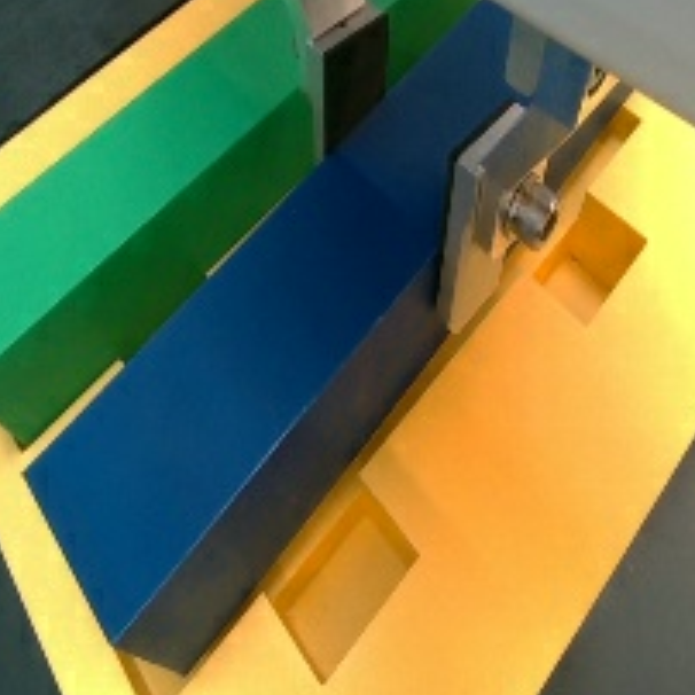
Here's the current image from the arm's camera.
The estimated depth of the green bar at pixel <111, 211> from the camera is 0.154 m.
The segment joining the green bar at pixel <111, 211> and point <218, 682> has a length of 0.099 m.
From the look of it, point <435, 49> is 0.149 m from the camera.
The camera sees the yellow board at pixel <593, 521> at a depth of 0.132 m.
Looking through the camera, point <658, 435> is about 0.139 m away.
